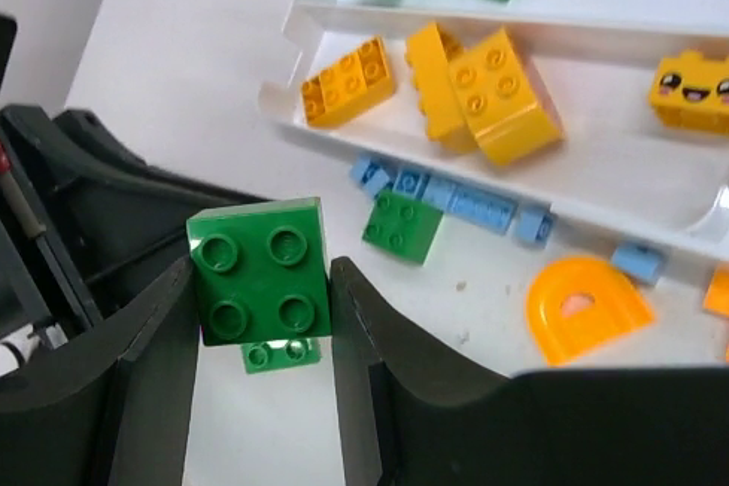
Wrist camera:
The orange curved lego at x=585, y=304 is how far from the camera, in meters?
0.259m

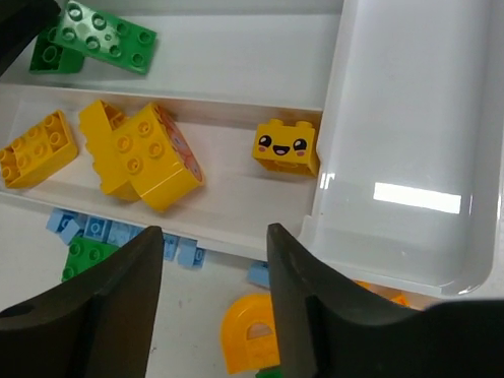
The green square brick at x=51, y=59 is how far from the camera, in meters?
0.307m

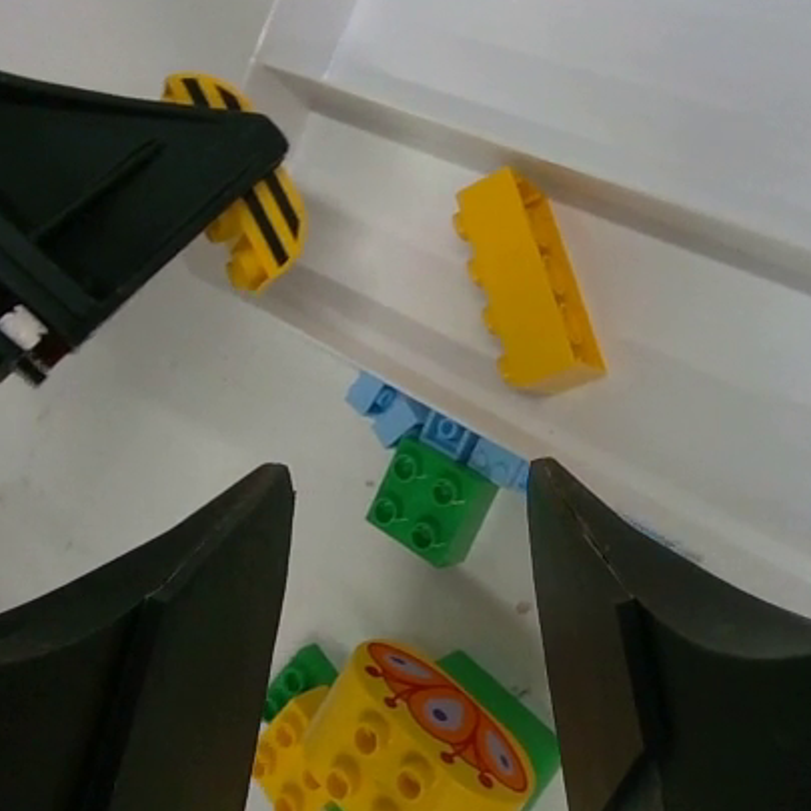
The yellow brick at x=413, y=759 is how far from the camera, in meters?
0.205m

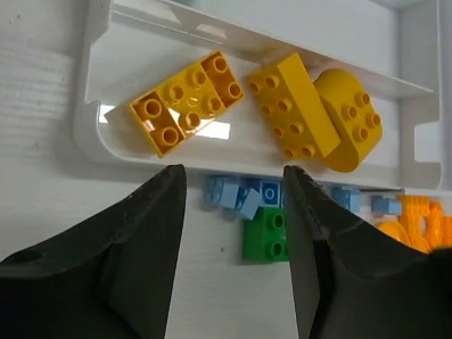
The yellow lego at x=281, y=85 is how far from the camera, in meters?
0.259m

